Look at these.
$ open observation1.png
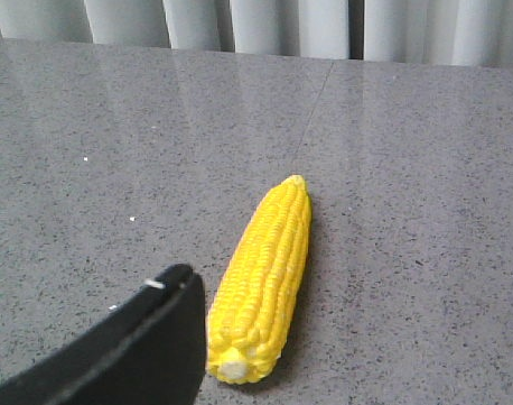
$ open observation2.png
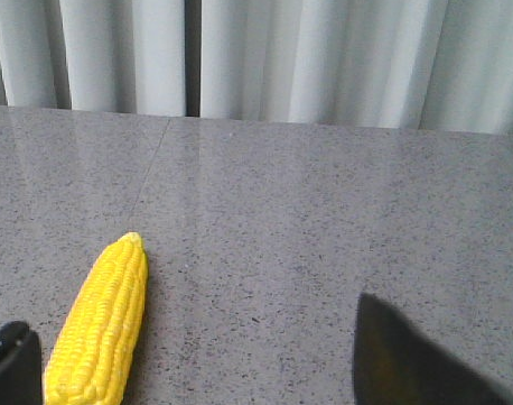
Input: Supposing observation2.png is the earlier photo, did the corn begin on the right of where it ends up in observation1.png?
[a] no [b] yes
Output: [a] no
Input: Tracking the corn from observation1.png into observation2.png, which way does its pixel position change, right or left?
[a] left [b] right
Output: [a] left
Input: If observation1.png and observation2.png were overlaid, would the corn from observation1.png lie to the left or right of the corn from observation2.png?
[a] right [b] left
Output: [a] right
